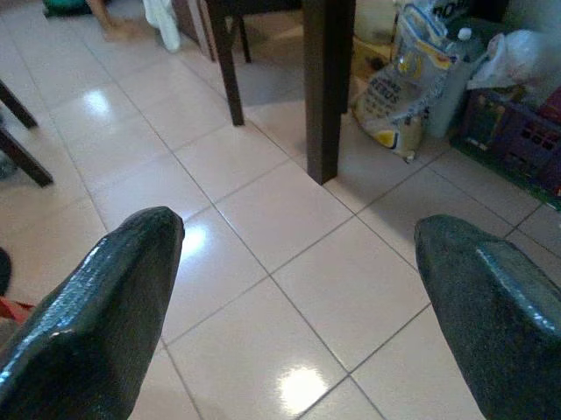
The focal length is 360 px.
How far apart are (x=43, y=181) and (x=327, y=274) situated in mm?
879

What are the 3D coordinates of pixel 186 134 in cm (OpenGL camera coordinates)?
(-30.8, 23.5, -115.3)

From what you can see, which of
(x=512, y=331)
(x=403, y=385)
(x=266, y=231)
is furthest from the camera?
(x=266, y=231)

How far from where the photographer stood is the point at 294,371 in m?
0.713

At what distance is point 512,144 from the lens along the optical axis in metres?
0.900

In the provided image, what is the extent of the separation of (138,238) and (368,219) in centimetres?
86.7

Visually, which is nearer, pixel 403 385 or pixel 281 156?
pixel 403 385

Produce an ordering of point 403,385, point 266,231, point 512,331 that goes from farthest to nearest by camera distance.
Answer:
point 266,231 → point 403,385 → point 512,331

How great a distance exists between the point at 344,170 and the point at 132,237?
96.0 centimetres

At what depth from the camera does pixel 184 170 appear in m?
1.059

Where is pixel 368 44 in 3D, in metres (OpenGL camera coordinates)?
(0.284, 0.528, -1.147)

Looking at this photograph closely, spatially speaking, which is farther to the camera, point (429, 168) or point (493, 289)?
point (429, 168)

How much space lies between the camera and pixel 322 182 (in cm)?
97.0

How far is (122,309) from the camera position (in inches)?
2.55

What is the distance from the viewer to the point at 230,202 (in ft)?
3.190

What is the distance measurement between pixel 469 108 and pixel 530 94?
134 mm

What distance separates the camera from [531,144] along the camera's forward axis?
2.834ft

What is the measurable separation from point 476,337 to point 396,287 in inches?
30.46

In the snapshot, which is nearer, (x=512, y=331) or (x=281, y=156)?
(x=512, y=331)

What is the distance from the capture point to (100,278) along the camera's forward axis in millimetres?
63

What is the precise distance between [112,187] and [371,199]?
2.435 feet

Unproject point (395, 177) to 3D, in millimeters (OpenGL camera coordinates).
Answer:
(316, 81, -976)

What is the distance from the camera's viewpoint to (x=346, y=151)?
104.6 centimetres
